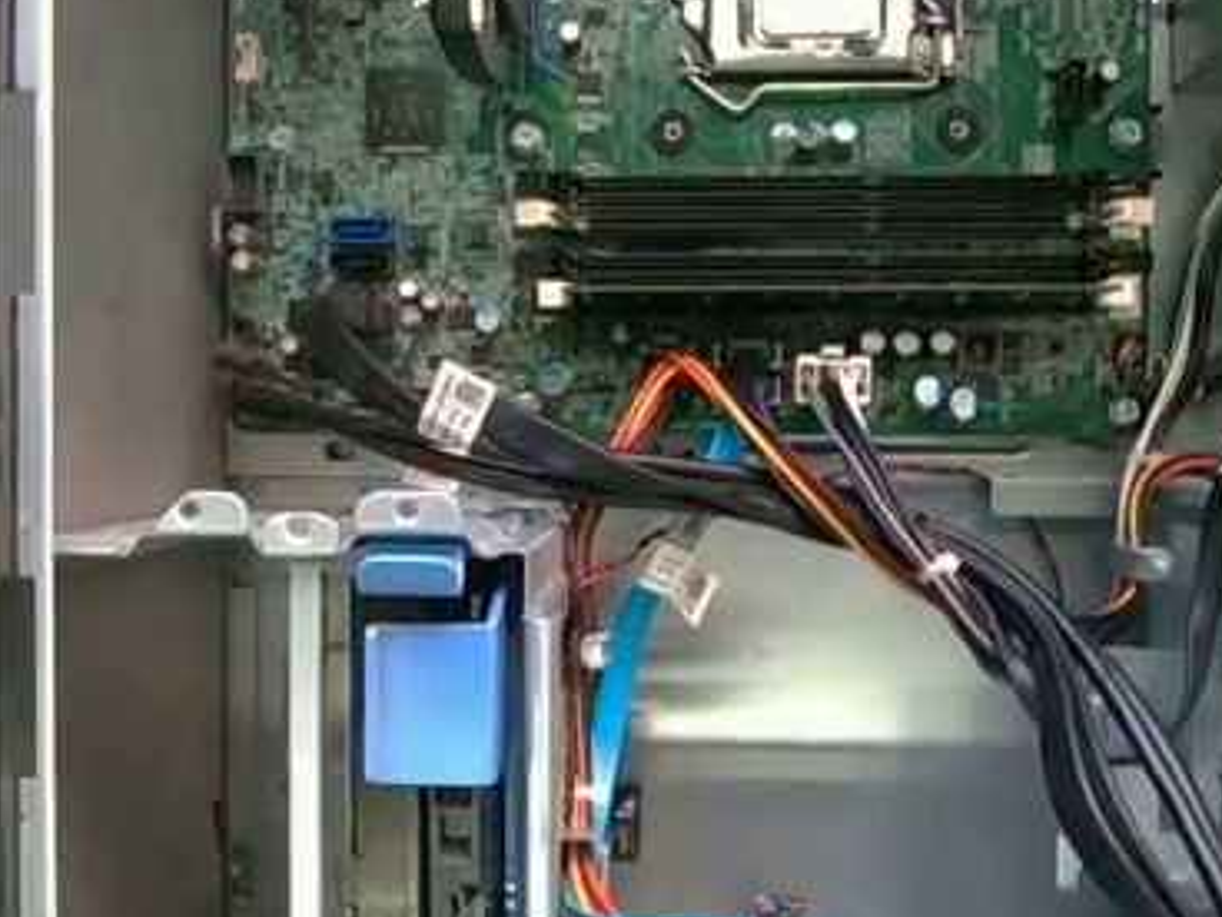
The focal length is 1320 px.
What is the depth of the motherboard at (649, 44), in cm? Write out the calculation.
True span ~ 24.1 cm
Edge pixels: (232, 41), (1148, 49)
Span in pixels = sqrt((1148 - 232)**2 + (49 - 41)**2) = 916 px
Depth = focal length * true span / span in pixels = 1320 * 24.1 / 916 = 34.7 cm
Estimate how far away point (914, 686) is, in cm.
36.4
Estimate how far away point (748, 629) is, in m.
0.366
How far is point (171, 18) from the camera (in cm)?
31.9
